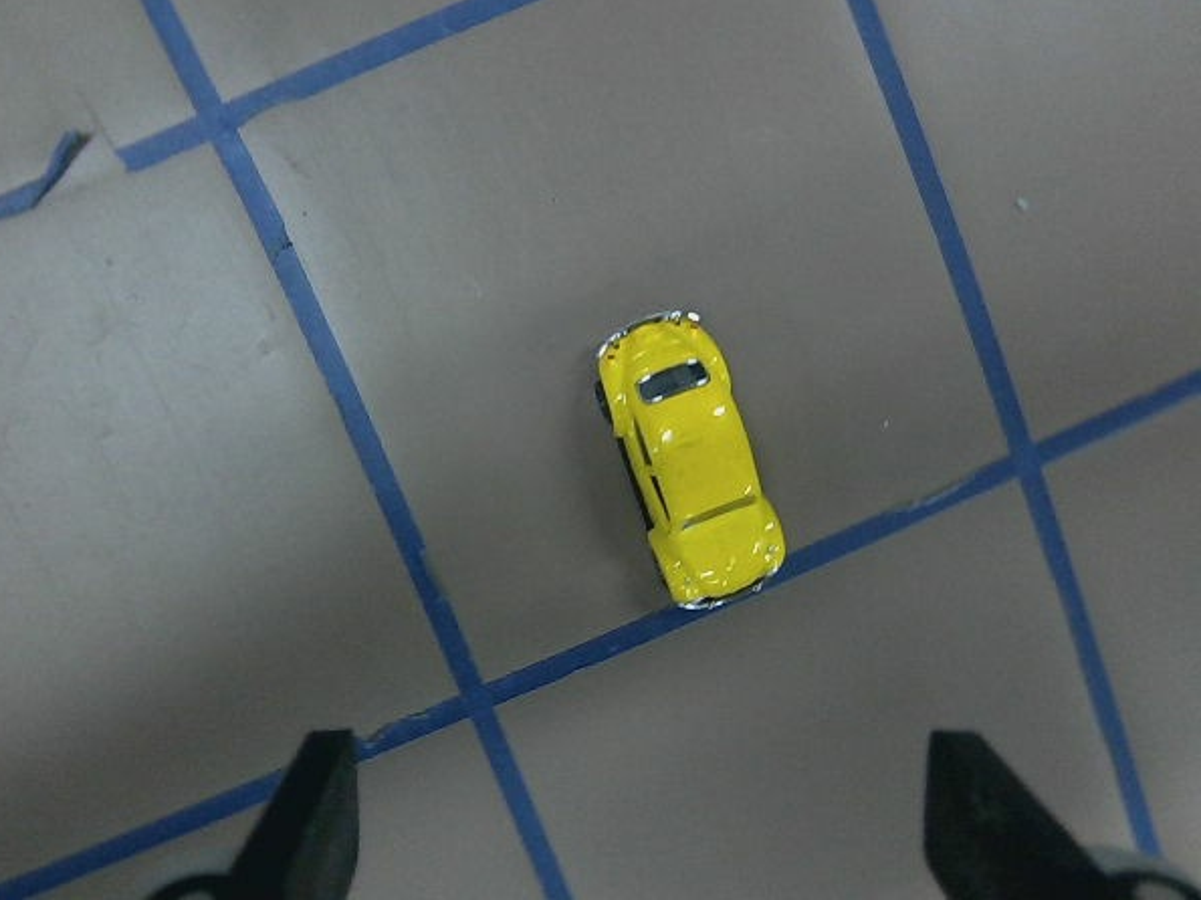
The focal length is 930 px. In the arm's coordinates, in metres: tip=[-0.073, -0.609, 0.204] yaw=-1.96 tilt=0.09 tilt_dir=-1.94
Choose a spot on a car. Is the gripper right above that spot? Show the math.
Car: pixel (665, 396)
Spot straight below the gripper: (542, 511)
Gap right in the picture ~ 0.041 m
Gap up in the picture ~ 0.047 m
Picture right, in the arm's axes = (cos(yaw), sin(yaw)) = (cos(-1.96), sin(-1.96)) = (-0.379, -0.925)
Picture up, in the arm's axes = (-sin(yaw), cos(yaw)) = (0.925, -0.379)
Move = gap right * picture right + gap up * picture up = 0.041 * (-0.379, -0.925) + 0.047 * (0.925, -0.379) = (0.028, -0.056) m
Goal = tip + move = (-0.073, -0.609) + (0.028, -0.056) = (-0.045, -0.665) m
Length of the move = sqrt(0.028**2 + (-0.056)**2) = 0.063 m
Lined up (within 0.02 m)? 0.063 >= 0.02, so no
